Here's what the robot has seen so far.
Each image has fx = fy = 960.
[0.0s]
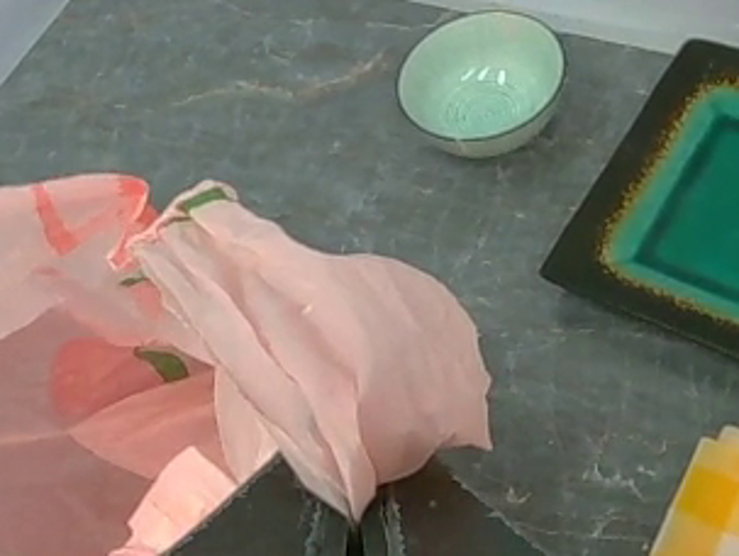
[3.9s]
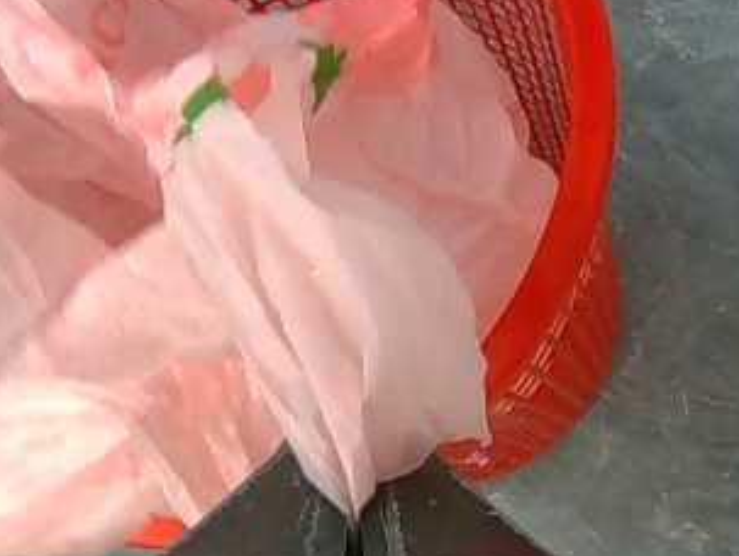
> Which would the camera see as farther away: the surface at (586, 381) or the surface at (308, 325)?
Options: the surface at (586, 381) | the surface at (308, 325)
the surface at (586, 381)
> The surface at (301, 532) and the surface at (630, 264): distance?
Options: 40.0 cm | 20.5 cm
40.0 cm
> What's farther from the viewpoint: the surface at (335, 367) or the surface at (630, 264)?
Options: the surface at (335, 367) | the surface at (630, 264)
the surface at (630, 264)
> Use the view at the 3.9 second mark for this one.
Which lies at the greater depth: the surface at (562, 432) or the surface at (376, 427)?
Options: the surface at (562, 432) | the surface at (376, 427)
the surface at (562, 432)
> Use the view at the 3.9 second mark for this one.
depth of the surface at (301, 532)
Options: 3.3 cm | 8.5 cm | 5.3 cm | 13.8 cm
8.5 cm
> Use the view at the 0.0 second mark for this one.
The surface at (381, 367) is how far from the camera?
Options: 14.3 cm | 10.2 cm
10.2 cm
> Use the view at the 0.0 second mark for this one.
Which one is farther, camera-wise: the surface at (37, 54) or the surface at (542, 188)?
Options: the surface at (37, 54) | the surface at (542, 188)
the surface at (37, 54)
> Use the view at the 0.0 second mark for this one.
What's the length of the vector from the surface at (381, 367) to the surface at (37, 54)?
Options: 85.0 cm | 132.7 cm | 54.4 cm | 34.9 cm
85.0 cm
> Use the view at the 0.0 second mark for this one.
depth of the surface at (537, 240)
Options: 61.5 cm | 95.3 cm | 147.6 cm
61.5 cm
